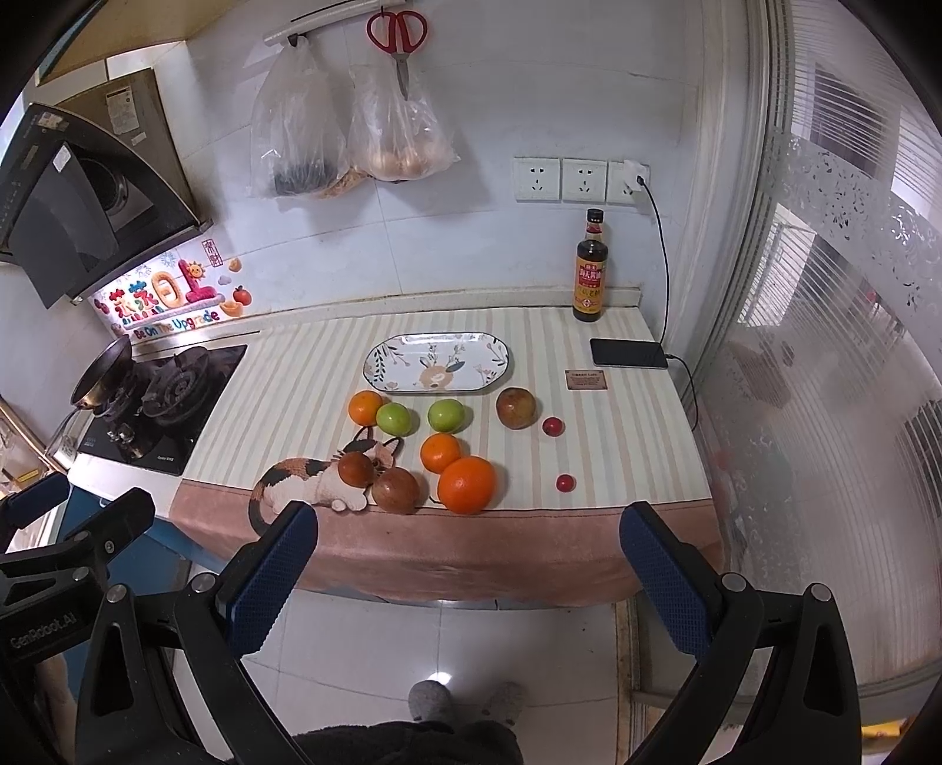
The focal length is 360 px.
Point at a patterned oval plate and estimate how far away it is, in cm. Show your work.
Location: (456, 362)
Edges: (363, 364), (507, 361)
Size in pixels = √((507 - 363)² + (364 - 361)²) = 144 px
Real size ≈ 28.2 cm
Distance = focal length × real size / size in pixels = 360 × 28.2 / 144 = 70.5 cm
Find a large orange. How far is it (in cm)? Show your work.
Location: (465, 484)
Edges: (438, 485), (495, 485)
Size in pixels = 495 - 438 = 57 px
Real size ≈ 7.8 cm
Distance = focal length × real size / size in pixels = 360 × 7.8 / 57 = 49.3 cm
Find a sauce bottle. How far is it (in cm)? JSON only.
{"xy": [593, 250], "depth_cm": 63.9}
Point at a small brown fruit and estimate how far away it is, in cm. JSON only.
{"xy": [354, 468], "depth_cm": 53.5}
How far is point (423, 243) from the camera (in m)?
0.718
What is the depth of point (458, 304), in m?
0.823
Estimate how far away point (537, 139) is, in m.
0.526
